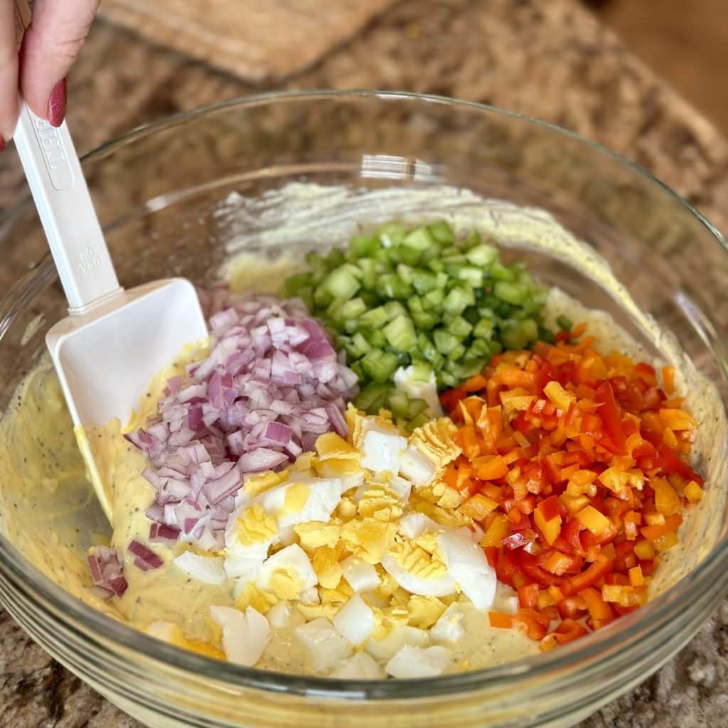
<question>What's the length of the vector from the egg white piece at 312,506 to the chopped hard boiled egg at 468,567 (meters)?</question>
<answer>0.05 m</answer>
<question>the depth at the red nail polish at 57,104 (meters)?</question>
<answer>0.45 m</answer>
